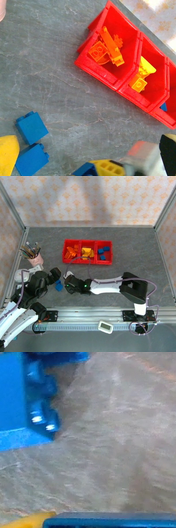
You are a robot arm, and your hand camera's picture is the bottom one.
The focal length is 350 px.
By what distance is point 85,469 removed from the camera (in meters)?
0.152

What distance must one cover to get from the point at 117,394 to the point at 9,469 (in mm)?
58

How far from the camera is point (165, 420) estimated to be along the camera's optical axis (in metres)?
0.147

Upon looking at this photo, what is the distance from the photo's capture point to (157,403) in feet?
0.490

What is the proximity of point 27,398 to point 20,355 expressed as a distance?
17 millimetres

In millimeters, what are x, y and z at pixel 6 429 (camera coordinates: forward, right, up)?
(129, -29, 4)

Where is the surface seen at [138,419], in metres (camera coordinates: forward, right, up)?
(0.150, 0.022, 0.009)

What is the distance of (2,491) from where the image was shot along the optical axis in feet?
0.519

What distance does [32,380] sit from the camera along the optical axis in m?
0.135

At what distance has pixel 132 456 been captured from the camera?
14.8 cm

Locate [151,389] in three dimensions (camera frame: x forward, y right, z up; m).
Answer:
(0.151, 0.028, 0.022)

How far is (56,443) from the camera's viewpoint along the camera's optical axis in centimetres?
15.6

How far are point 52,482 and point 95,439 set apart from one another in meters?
0.026

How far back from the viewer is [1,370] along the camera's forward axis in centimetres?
13.3

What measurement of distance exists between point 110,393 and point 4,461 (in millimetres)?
56

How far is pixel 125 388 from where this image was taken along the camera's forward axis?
0.504 feet
